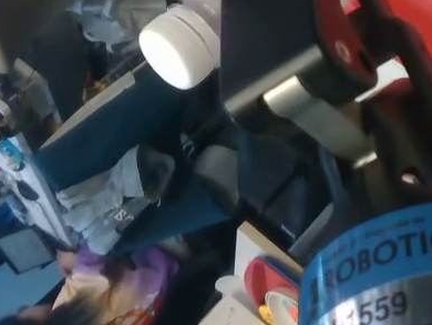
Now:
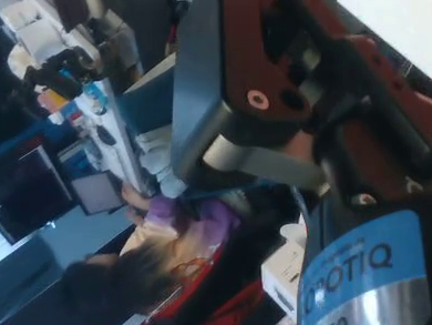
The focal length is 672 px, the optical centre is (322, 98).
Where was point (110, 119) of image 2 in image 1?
[29, 174]
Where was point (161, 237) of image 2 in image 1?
[93, 288]
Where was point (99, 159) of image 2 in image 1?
[24, 213]
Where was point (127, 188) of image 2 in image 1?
[56, 241]
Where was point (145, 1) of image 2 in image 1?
[58, 46]
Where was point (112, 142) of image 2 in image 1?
[35, 197]
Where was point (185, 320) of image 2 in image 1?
out of view
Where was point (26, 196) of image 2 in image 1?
out of view
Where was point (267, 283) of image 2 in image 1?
out of view
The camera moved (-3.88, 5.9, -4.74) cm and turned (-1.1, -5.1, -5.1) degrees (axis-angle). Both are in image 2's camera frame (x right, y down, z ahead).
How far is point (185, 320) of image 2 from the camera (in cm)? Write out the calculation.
In image 1: out of view, so can't triangulate
Depth ≈ 258.3 cm
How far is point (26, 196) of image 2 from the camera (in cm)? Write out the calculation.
In image 1: out of view, so can't triangulate
Depth ≈ 303.3 cm
